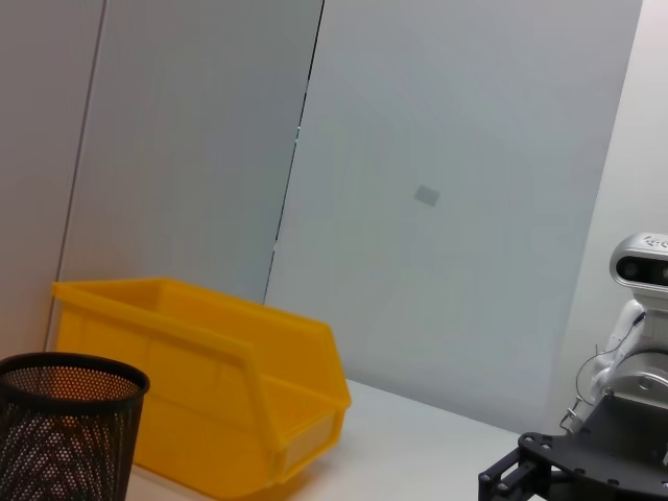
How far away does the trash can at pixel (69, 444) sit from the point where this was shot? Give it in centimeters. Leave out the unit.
32.9

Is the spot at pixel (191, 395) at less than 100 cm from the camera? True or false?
True.

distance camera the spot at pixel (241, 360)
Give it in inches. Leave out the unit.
17.4

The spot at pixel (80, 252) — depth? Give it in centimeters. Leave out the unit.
55.6

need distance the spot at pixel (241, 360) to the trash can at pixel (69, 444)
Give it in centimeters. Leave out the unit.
13.6

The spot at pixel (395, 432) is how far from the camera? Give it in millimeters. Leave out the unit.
684

